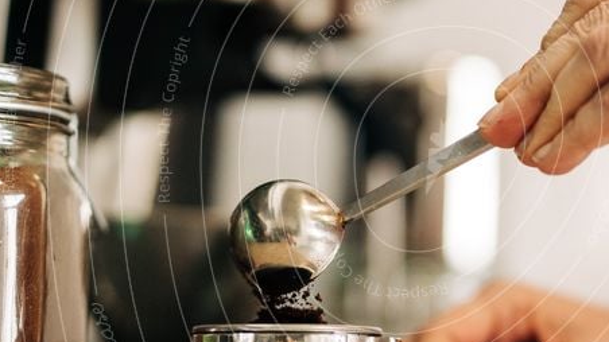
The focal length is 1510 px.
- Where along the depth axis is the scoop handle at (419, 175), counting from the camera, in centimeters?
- The scoop handle at (419, 175) sits about 46.6 cm away.
